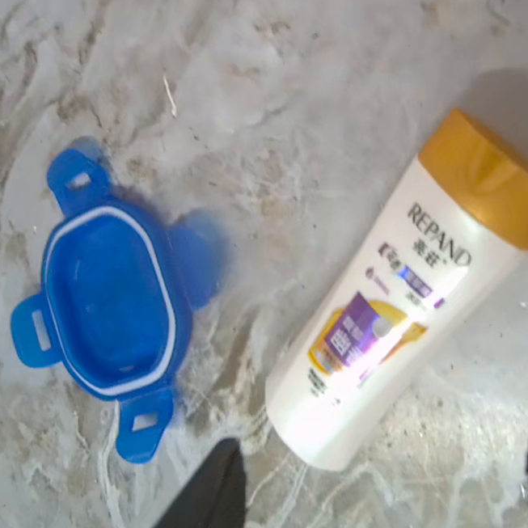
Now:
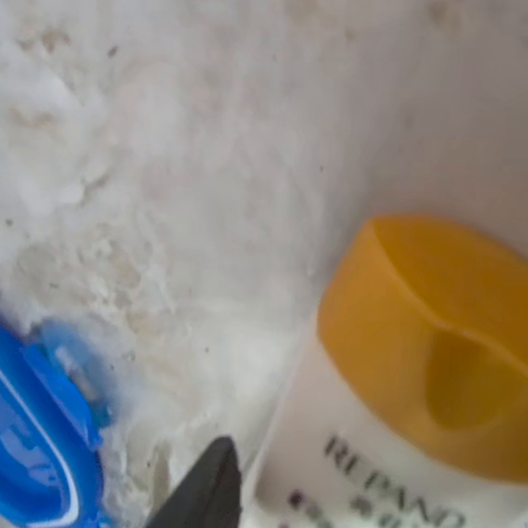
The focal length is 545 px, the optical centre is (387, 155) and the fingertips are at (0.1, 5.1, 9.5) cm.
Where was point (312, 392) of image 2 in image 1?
[408, 185]
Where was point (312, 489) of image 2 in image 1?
[393, 241]
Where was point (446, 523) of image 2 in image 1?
[461, 260]
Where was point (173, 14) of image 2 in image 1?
[358, 19]
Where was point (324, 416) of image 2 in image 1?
[412, 196]
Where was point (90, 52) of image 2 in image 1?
[301, 34]
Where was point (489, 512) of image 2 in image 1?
[485, 255]
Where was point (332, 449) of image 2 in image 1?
[412, 211]
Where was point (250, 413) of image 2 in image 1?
[330, 271]
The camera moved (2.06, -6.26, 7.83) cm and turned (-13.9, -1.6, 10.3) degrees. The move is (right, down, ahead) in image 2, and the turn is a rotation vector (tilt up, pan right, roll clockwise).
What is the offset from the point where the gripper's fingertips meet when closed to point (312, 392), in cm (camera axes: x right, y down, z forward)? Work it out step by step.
Match in image 1: (408, 185)
Lens distortion: small
Corrected for the turn = (408, 185) rotated by (13.9, 1.6, -10.3) degrees = (417, 46)
Parallax in y = 46 - 392 = -346 px
Pixels from centre = 46 - 155 = -109 px
Depth = (focal length * move down - pixels from centre * move ahead) / parallax = (545 * (-6.26) - (-109) * 7.83) / (-346) = (-3411.7 - (-853.47)) / (-346) = -2558.23 / (-346) = 7.4 cm
Right of the camera: about -1.0 cm
Down from the camera: about 3.0 cm
Offset = (right, down, depth) - fingertips = (-1.0, 3.0, 7.4) - (0.1, 5.1, 9.5) = (-1.1, -2.1, -2.1) cm
Is that point where the fingertips would close? no
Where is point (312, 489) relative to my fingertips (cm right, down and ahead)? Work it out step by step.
Match in image 1: (393, 241)
Lens distortion: small
Corrected for the turn = (393, 241) rotated by (13.9, 1.6, -10.3) degrees = (411, 105)
Parallax in y = 105 - 489 = -384 px
Pixels from centre = 105 - 155 = -50 px
Depth = (focal length * move down - pixels from centre * move ahead) / parallax = (545 * (-6.26) - (-50) * 7.83) / (-384) = (-3411.7 - (-391.5)) / (-384) = -3020.2 / (-384) = 7.9 cm
Right of the camera: about -1.1 cm
Down from the camera: about 4.5 cm
Offset = (right, down, depth) - fingertips = (-1.1, 4.5, 7.9) - (0.1, 5.1, 9.5) = (-1.2, -0.6, -1.6) cm
Is that point where the fingertips would close? maybe
